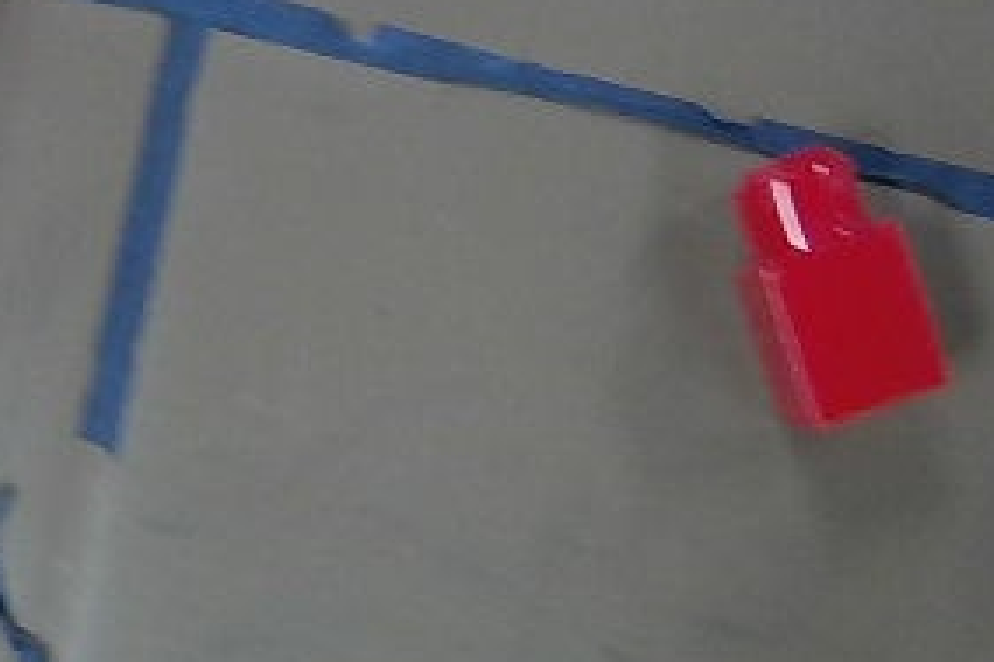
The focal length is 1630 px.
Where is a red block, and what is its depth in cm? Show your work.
Pixel: (831, 281)
Endpoints: (789, 159), (872, 408)
Size in pixels = √((872 − 789)² + (408 − 159)²) = 262 px
Real size ≈ 5.8 cm
Distance = focal length × real size ÷ size in pixels = 1630 × 5.8 ÷ 262 = 36.1 cm
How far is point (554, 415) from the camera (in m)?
0.377
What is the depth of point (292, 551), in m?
0.381
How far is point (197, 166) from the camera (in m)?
0.374
